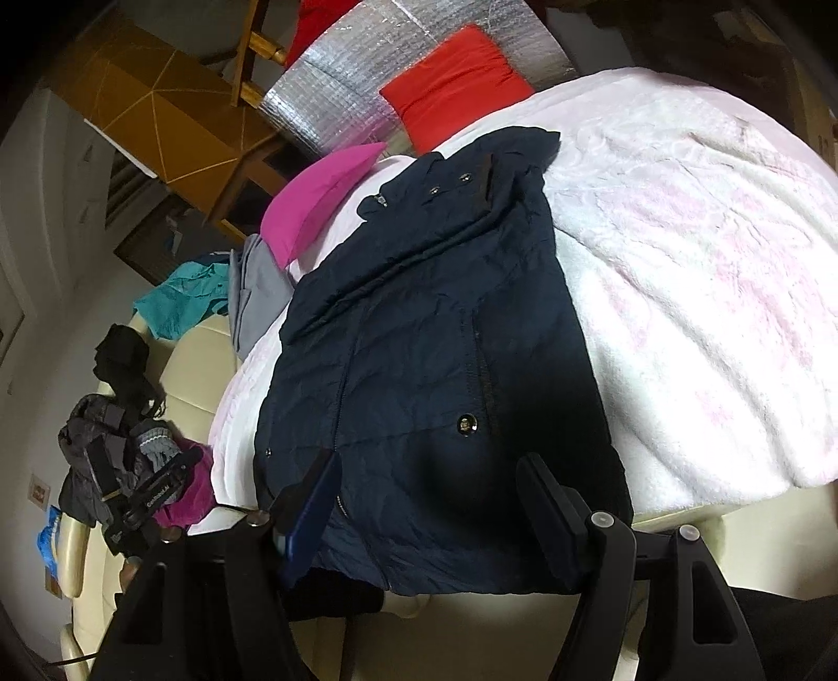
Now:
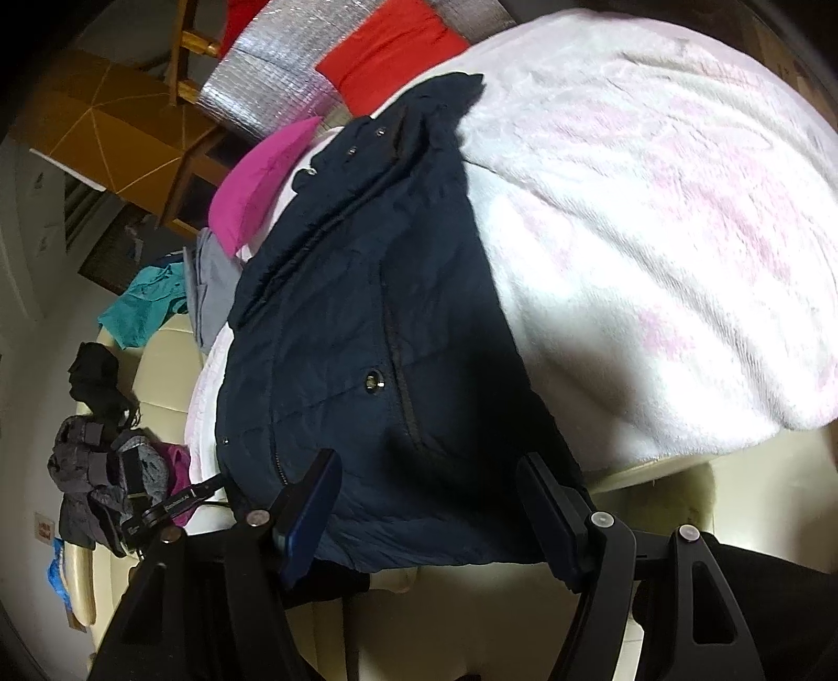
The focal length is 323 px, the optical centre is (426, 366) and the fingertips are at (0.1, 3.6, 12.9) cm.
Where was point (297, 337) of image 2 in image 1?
[376, 367]
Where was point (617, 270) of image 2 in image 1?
[682, 352]
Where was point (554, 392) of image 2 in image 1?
[627, 450]
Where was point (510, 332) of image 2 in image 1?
[600, 398]
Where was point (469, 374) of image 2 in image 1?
[561, 429]
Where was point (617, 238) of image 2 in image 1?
[685, 325]
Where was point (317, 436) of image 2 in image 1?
[393, 466]
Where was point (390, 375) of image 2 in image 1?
[484, 420]
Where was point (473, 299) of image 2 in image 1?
[572, 366]
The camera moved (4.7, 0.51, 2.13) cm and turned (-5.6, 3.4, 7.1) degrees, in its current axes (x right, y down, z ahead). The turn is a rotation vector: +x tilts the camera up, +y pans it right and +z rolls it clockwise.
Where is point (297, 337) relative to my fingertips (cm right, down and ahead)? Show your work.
In image 1: (376, 367)
Lens distortion: too large to triangulate
Depth ≈ 26.4 cm
Right of the camera ≈ -11.1 cm
Down from the camera ≈ -2.5 cm
Offset = (right, down, depth) − fingertips = (-11.1, -2.5, 26.4) − (0.1, 3.6, 12.9) = (-11.2, -6.1, 13.5) cm
Between the fingers? no
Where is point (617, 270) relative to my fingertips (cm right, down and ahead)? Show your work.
In image 1: (682, 352)
Lens distortion: too large to triangulate
Depth ≈ 12.7 cm
Right of the camera ≈ 9.0 cm
Down from the camera ≈ -4.5 cm
Offset = (right, down, depth) − fingertips = (9.0, -4.5, 12.7) − (0.1, 3.6, 12.9) = (8.9, -8.1, -0.2) cm
Between the fingers? no
